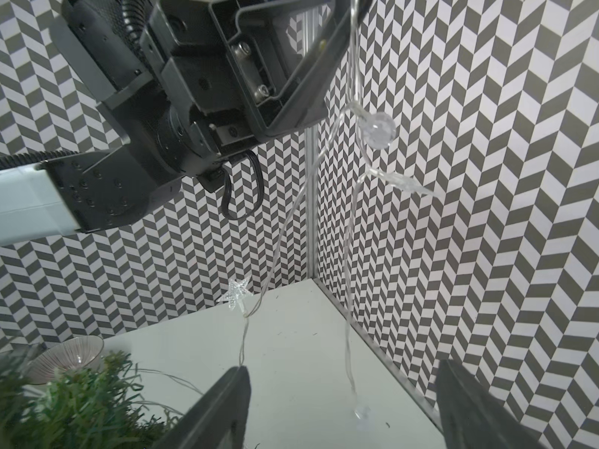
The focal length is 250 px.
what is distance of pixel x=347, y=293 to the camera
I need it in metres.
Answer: 0.696
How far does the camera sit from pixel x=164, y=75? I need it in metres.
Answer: 0.143
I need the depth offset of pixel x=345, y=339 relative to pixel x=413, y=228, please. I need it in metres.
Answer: 0.202
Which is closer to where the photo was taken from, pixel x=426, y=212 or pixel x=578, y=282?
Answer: pixel x=578, y=282
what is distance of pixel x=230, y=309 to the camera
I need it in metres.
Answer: 0.738
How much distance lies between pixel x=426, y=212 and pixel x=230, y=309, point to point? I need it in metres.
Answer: 0.581
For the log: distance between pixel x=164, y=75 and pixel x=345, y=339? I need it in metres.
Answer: 0.639
